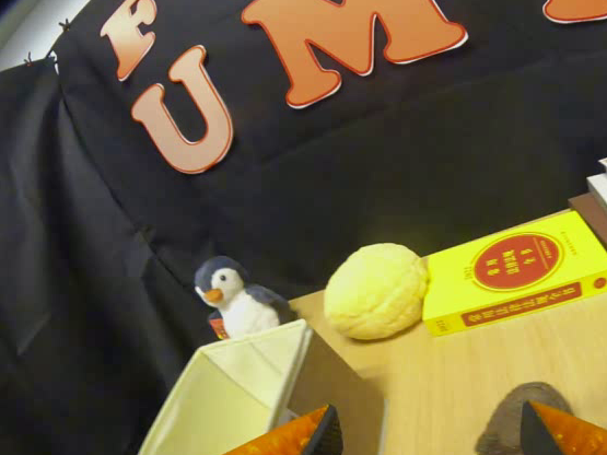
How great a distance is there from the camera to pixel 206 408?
376mm

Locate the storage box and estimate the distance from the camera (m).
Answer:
(233, 393), 0.418 m

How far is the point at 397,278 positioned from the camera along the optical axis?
17.70 inches

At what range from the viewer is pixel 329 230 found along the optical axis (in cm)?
77.6

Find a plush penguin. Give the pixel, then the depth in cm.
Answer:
(233, 300), 61.8 cm

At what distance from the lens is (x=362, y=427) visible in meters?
0.299

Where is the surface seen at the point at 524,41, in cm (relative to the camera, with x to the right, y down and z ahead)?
(33.5, -39.2, 45.7)

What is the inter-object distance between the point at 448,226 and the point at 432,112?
26.1 cm

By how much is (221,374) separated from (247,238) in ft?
1.620

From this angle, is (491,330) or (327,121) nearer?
(491,330)

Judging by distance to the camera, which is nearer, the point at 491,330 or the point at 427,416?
the point at 427,416

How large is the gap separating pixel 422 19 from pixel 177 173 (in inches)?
26.77

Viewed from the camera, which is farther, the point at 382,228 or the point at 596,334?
the point at 382,228

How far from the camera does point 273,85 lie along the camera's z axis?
0.669 meters

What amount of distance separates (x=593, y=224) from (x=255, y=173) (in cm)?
65.9

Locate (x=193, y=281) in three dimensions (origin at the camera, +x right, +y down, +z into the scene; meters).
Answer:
(-0.341, 0.170, 1.038)

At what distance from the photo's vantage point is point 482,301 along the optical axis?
0.383m

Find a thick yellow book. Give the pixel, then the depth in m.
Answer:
(517,271), 0.392 m

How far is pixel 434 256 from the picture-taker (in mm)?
540

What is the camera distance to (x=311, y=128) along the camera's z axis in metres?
0.684
